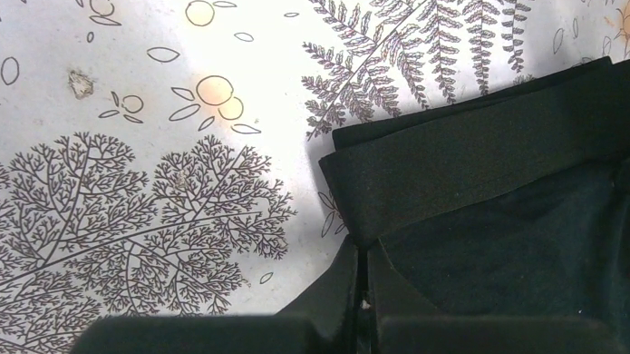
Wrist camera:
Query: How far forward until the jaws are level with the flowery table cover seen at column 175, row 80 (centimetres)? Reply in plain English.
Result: Projected onto the approach axis, the distance from the fingertips to the flowery table cover seen at column 175, row 80 comes to 2.5 centimetres.
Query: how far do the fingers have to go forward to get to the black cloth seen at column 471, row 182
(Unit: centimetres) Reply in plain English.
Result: To be level with the black cloth seen at column 471, row 182, the gripper must still advance 2.5 centimetres.
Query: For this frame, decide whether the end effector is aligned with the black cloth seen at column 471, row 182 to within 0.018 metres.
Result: Nope.
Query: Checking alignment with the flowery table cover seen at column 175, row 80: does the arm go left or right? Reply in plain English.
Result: To grasp the flowery table cover seen at column 175, row 80, the jaws have to slide left.
